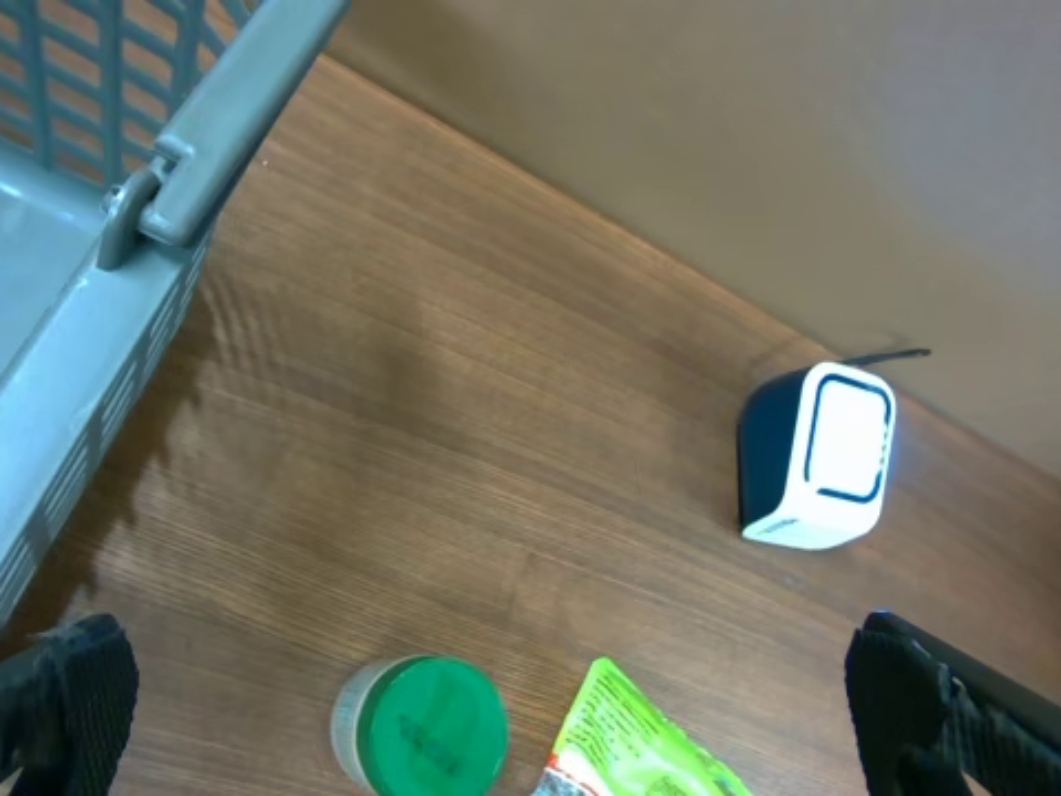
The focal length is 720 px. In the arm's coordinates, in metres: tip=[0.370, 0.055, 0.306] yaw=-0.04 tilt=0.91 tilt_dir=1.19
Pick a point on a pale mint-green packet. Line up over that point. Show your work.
Pale mint-green packet: at (622, 752)
Where the gripper would land: (248, 676)
Offset right in the picture ≈ 0.212 m
Offset up in the picture ≈ -0.040 m
Picture right, in the arm's axes = (cos(yaw), sin(yaw)) = (cos(-0.04), sin(-0.04)) = (0.999, -0.040)
Picture up, in the arm's axes = (-sin(yaw), cos(yaw)) = (0.040, 0.999)
Move = offset right × picture right + offset up × picture up = 0.212 × (0.999, -0.040) + (-0.040) × (0.040, 0.999) = (0.210, -0.048) m
New position = tip + move = (0.370, 0.055) + (0.210, -0.048) = (0.580, 0.007) m
Distance to move = √(0.210² + (-0.048)²) = 0.215 m
Already lined up (within 0.02 m)? 0.215 ≥ 0.02, so no
